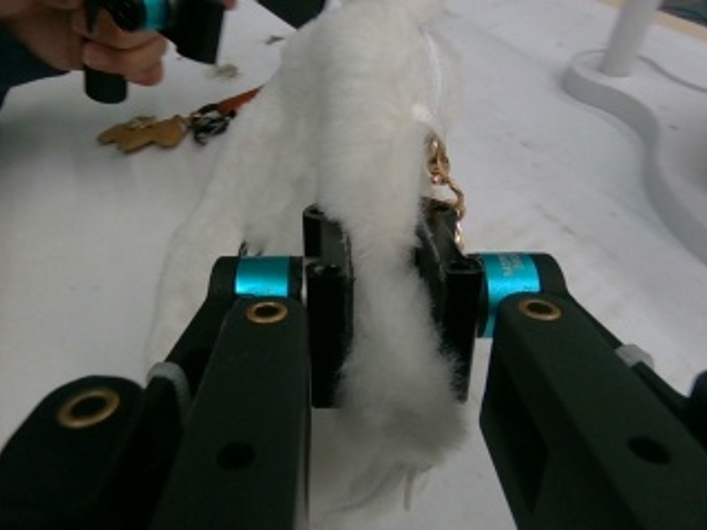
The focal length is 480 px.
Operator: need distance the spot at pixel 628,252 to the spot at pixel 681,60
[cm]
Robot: It comes to 22.3 cm.
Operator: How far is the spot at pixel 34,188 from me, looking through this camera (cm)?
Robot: The camera is 27.4 cm from the spot at pixel 34,188.
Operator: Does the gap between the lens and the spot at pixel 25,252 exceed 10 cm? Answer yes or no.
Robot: Yes
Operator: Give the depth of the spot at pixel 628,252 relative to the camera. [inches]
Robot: Depth: 9.0 in.
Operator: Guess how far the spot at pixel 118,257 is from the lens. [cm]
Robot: Approximately 23.3 cm.
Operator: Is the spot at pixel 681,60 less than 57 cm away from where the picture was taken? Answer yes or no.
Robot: Yes
